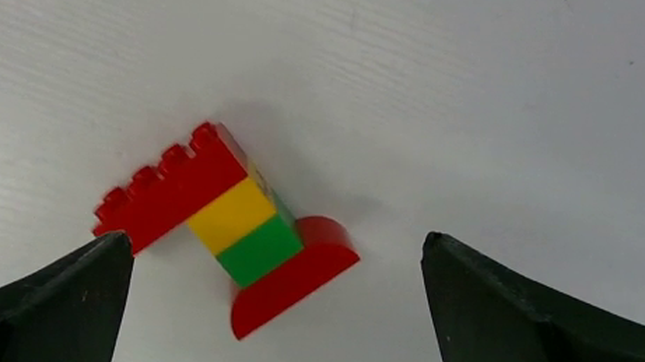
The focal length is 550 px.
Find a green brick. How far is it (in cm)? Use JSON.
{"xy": [273, 242], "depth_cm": 22.3}
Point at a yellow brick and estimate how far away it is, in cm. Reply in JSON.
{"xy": [242, 207], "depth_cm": 21.8}
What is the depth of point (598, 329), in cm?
7.9
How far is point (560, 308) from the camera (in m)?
0.09
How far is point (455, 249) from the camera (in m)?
0.13
